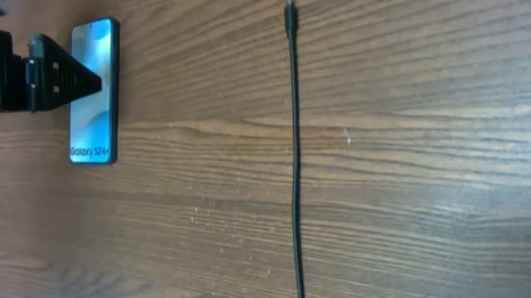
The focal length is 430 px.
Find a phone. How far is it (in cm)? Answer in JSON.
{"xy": [93, 115], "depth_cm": 47.0}
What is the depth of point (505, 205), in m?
0.286
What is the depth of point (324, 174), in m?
0.349
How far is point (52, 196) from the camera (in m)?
0.525
